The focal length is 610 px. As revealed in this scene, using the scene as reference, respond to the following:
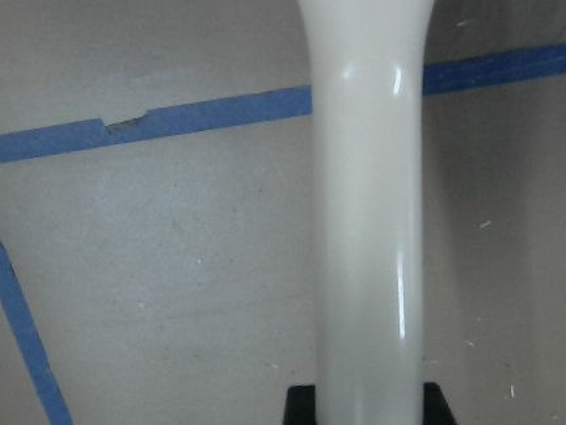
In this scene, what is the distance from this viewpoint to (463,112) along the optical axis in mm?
199

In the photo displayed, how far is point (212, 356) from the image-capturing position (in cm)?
24.4

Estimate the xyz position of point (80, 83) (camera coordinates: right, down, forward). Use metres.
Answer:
(-0.067, -0.043, 0.204)

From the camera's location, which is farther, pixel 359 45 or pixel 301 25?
pixel 301 25

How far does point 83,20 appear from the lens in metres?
0.196

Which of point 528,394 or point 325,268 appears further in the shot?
point 528,394

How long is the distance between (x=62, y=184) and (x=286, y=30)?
9.6 centimetres

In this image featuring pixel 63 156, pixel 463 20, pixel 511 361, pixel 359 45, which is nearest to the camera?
pixel 359 45

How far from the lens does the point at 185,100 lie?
0.204 metres

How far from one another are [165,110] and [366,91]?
11.0cm

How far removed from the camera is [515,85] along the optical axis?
0.637ft

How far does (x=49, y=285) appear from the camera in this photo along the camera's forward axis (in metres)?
0.236

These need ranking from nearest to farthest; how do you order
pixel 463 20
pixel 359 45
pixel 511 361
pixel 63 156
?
pixel 359 45 < pixel 463 20 < pixel 63 156 < pixel 511 361

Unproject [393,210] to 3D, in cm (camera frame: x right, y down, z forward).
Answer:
(2.1, 0.0, 11.5)

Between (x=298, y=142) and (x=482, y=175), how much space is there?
2.55 inches

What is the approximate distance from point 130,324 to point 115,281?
0.064 ft

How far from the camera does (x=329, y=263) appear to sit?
0.393ft

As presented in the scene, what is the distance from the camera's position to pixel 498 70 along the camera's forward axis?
0.193 metres

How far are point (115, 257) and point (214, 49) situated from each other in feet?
0.283

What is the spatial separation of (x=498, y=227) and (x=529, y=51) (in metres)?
0.062

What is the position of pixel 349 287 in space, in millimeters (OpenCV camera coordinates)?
(13, 15, 118)

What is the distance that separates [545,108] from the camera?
0.196 metres

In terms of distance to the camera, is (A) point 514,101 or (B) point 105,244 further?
(B) point 105,244
